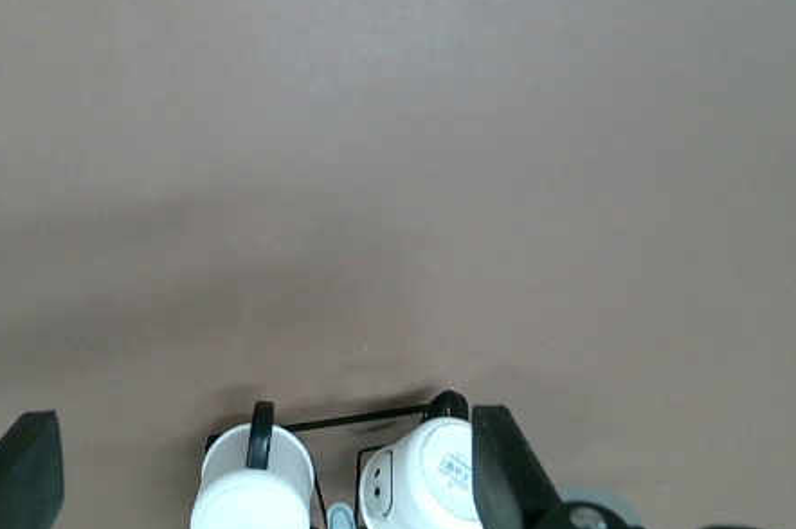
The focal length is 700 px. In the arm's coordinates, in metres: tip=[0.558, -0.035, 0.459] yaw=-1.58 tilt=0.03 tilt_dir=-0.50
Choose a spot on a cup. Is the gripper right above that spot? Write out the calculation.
Cup: at (251, 506)
Going straight down, the gripper lands at: (290, 187)
Gap right in the image ≈ -0.029 m
Gap up in the image ≈ -0.211 m
Image right, in the arm's axes = (cos(yaw), sin(yaw)) = (cos(-1.58), sin(-1.58)) = (-0.009, -1.000)
Image up, in the arm's axes = (-sin(yaw), cos(yaw)) = (1.000, -0.009)
Move = gap right × image right + gap up × image up = -0.029 × (-0.009, -1.000) + (-0.211) × (1.000, -0.009) = (-0.211, 0.031) m
Target = tip + move = (0.558, -0.035) + (-0.211, 0.031) = (0.347, -0.004) m
Distance to move = √((-0.211)² + 0.031²) = 0.213 m
Lined up (within 0.02 m)? 0.213 ≥ 0.02, so no
